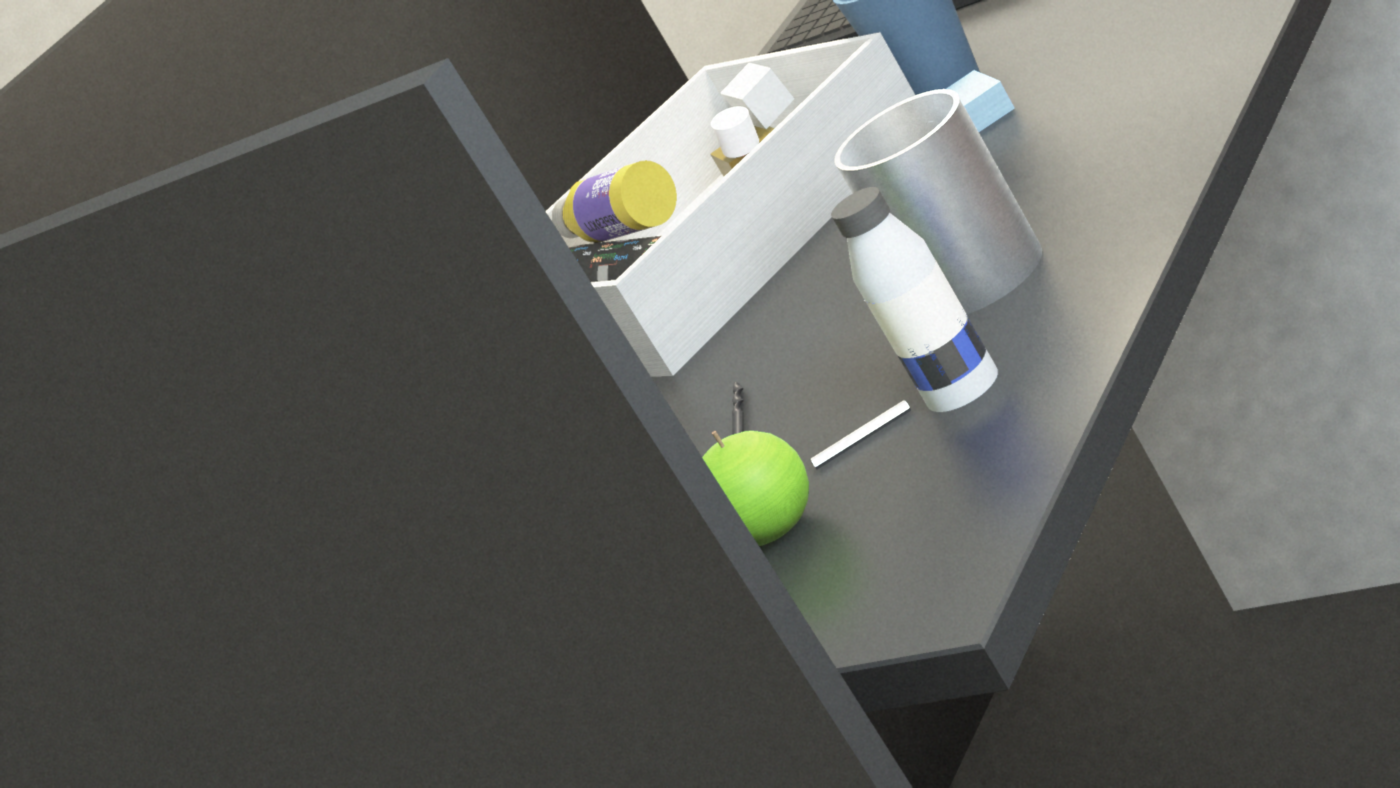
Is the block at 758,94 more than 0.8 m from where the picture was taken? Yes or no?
yes

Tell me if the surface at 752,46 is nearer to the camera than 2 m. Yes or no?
no

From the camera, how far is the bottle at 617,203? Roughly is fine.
1.8 m

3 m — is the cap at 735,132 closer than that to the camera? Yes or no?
yes

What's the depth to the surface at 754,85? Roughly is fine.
1.9 m

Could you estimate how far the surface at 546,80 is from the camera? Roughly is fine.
2.4 m

